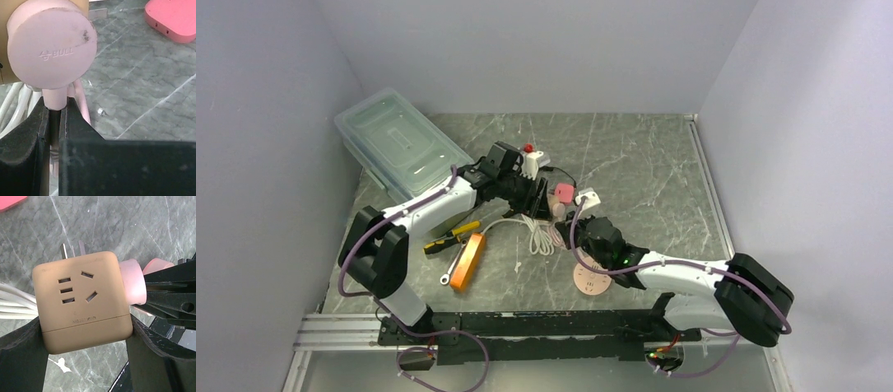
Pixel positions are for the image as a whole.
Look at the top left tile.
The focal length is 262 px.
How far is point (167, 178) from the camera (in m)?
0.032
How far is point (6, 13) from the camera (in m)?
0.104
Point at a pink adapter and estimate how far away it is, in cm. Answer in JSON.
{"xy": [186, 5], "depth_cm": 24.4}
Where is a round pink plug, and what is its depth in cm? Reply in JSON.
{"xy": [51, 50], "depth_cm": 9.9}
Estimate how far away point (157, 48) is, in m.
0.252
